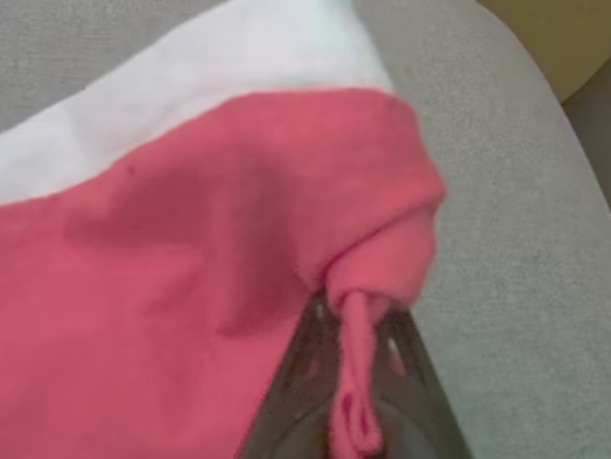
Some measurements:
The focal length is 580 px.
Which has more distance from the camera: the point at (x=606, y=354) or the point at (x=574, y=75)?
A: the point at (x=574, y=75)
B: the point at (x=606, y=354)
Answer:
A
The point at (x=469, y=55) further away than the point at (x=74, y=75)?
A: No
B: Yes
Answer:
B
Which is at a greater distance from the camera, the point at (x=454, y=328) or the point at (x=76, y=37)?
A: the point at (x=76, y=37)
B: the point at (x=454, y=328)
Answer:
A
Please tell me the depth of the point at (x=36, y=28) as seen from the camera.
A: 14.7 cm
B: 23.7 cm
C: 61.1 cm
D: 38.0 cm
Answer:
B
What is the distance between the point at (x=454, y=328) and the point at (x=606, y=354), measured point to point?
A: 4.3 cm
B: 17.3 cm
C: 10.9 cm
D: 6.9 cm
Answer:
D
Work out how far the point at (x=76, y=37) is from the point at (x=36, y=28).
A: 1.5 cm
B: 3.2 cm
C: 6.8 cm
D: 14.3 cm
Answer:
A
